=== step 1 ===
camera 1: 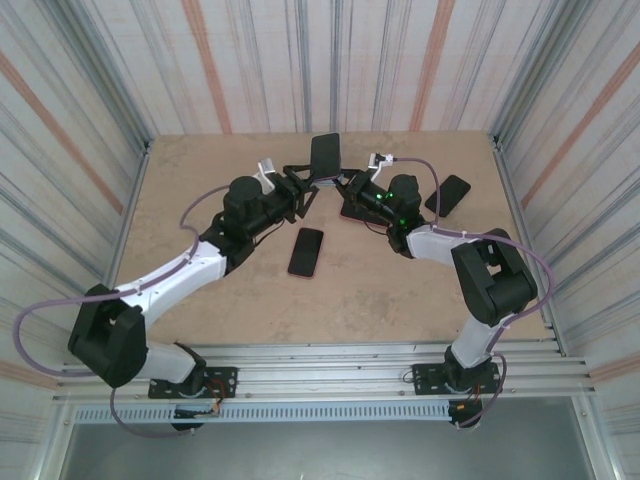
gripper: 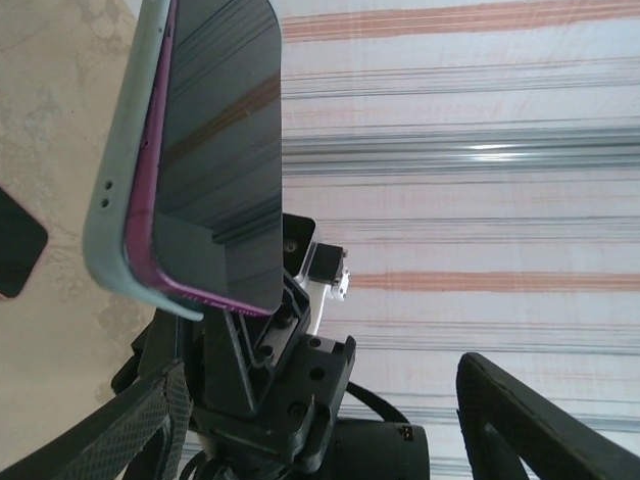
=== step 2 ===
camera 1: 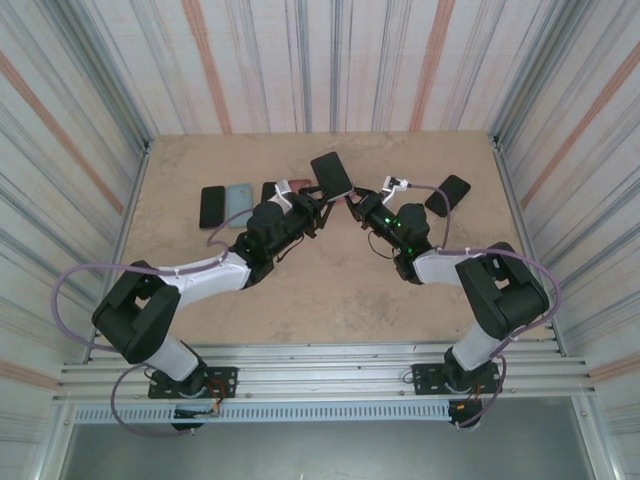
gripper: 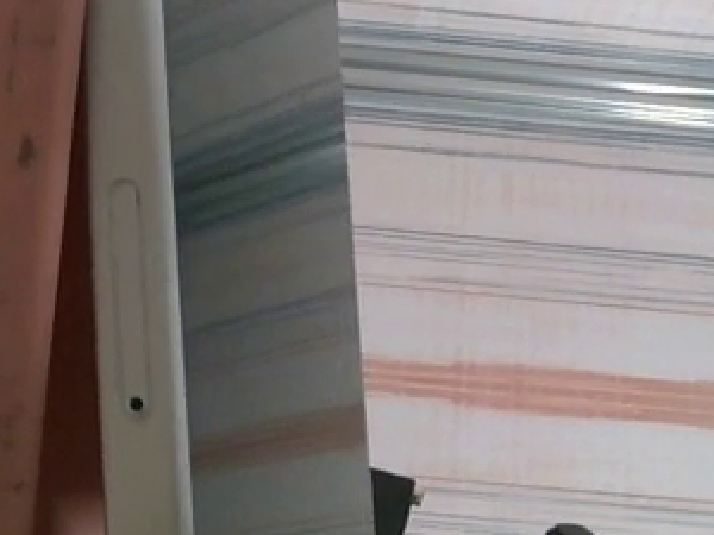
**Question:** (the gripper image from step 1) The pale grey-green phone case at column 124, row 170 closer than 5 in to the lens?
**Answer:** yes

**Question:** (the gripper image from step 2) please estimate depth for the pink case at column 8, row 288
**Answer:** That's 3.0 in.

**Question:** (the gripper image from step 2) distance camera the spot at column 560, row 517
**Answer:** 26.9 in from the camera.

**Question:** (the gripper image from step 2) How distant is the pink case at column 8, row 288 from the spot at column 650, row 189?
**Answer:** I'd say 29.6 in.

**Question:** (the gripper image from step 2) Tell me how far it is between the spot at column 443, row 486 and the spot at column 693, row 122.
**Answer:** Around 14.6 in, point to point.

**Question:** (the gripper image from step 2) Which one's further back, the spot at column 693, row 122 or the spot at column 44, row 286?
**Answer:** I think the spot at column 693, row 122.

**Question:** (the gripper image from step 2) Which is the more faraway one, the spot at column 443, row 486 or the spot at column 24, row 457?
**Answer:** Probably the spot at column 443, row 486.

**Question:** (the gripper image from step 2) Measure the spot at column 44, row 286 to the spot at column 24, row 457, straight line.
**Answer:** roughly 0.6 in

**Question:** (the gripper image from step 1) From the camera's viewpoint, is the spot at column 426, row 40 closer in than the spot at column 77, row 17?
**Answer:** no

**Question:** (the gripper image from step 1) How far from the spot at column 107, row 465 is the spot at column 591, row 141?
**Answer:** 34.9 in or so.

